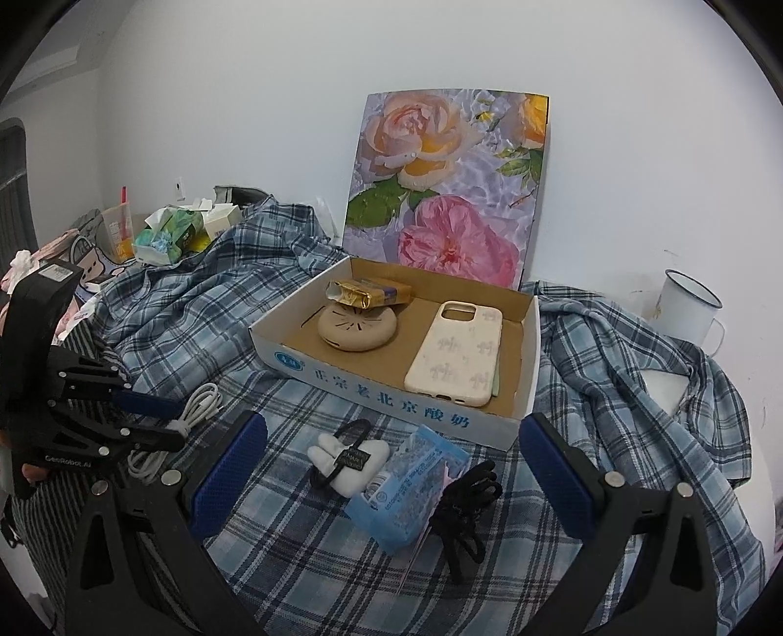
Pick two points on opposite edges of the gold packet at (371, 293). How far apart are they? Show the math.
Physical span ≈ 9.7 cm
Edge pixels: (326, 293), (410, 294)
Apparent span = √((410 - 326)² + (294 - 293)²) = 84 px
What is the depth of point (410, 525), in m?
0.134
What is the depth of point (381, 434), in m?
0.214
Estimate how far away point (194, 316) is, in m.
0.337
